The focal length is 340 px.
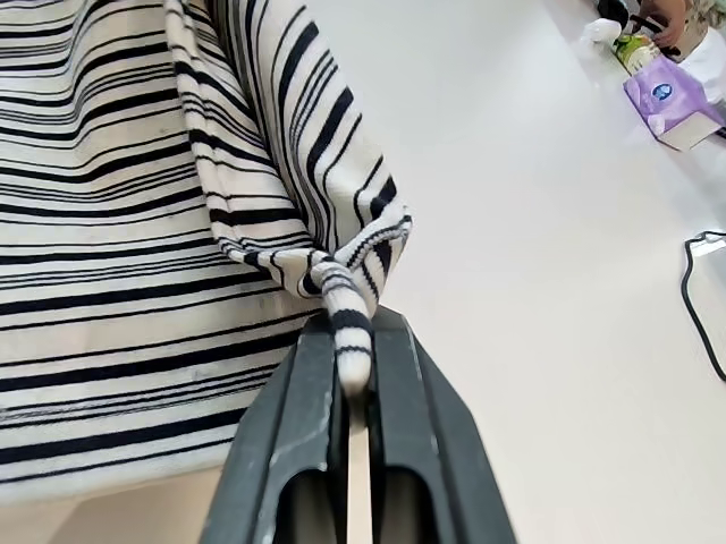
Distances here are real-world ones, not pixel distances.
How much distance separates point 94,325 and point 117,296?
11mm

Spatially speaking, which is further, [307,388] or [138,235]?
[138,235]

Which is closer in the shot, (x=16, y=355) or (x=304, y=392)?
(x=304, y=392)

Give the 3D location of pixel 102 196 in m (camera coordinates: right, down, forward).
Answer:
(-0.097, -0.036, 0.130)

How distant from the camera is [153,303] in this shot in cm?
11.1

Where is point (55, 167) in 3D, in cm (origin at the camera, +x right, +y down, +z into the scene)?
(-11.8, -4.8, 13.2)

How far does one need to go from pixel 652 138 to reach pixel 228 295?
0.68 meters

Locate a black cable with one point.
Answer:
(685, 285)

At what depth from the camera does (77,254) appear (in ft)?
0.38

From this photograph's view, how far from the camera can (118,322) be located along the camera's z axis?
0.349 ft

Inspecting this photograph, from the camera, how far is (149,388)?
0.10m

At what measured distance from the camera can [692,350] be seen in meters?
0.32

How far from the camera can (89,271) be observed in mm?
113

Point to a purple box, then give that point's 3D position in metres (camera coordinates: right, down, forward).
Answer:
(672,100), at (0.464, -0.286, 0.506)

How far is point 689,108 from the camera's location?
49.1cm

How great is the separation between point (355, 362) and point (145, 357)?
0.242 ft

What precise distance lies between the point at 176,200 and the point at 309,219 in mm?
55

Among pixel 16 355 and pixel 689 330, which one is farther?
pixel 689 330

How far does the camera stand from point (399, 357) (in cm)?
6.7
